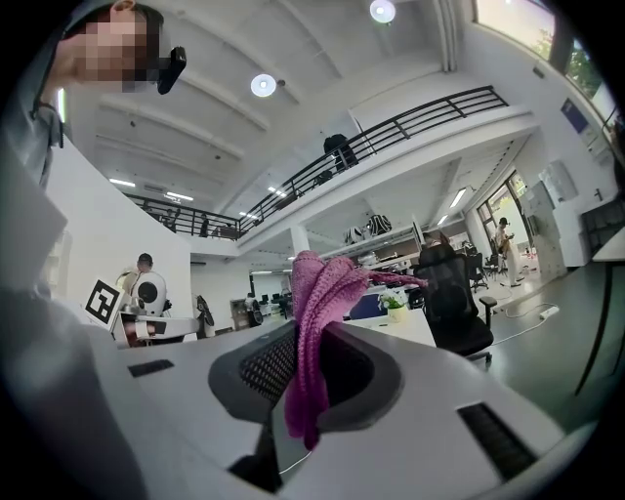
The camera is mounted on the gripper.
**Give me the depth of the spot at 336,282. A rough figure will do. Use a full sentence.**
In this image, the depth of the spot at 336,282 is roughly 10 cm.

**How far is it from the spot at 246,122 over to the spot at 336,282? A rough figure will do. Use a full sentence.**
A string stretched from the spot at 246,122 to the spot at 336,282 would measure 580 cm.

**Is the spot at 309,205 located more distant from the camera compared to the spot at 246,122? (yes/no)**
no

